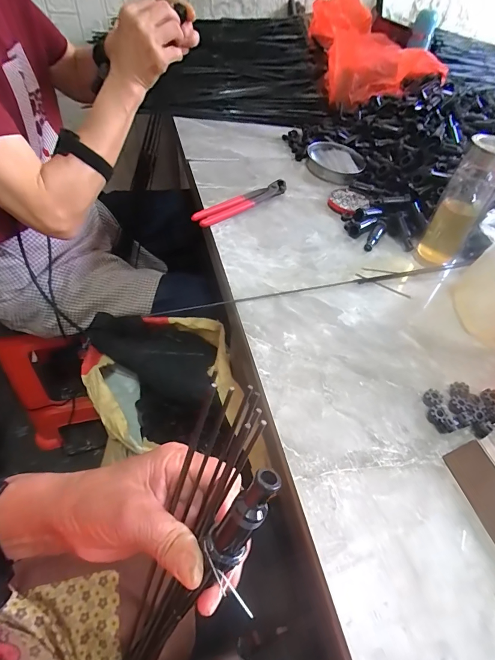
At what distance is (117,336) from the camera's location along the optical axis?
0.677 metres

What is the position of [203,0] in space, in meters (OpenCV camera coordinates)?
(-0.128, -0.960, 1.094)

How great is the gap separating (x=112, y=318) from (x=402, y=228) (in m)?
0.531

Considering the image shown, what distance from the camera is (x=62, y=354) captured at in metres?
1.295

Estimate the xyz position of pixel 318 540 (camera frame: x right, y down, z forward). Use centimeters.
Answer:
(6.0, 17.7, 29.9)

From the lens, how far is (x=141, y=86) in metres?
0.546

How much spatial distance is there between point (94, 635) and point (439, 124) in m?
0.986

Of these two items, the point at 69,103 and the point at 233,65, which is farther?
the point at 233,65

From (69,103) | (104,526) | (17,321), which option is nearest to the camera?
(104,526)

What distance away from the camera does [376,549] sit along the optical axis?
298 mm

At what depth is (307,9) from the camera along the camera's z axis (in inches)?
47.92

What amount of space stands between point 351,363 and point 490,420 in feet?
0.508

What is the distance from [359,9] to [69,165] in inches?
44.60

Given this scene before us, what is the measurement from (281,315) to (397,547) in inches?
11.12

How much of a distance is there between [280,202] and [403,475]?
1.641 ft

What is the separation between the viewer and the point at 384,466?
0.349 metres

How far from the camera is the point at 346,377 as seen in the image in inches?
16.33

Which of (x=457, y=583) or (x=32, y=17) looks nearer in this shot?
(x=457, y=583)

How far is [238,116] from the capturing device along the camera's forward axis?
0.920 m

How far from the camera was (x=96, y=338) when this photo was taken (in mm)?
671

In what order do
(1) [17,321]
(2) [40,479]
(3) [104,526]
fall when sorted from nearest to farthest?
(3) [104,526] < (2) [40,479] < (1) [17,321]

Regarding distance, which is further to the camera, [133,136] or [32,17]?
[133,136]

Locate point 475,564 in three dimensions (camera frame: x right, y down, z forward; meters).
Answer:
(0.192, 0.197, 0.295)
